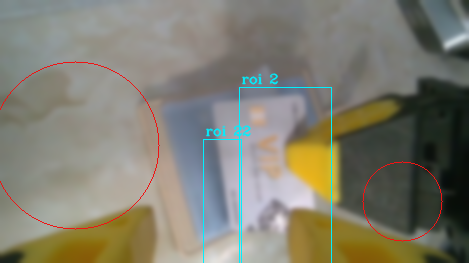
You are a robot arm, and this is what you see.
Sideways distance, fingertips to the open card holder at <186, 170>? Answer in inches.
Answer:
1.0 inches left.
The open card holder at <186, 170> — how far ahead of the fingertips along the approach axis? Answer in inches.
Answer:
4.1 inches.
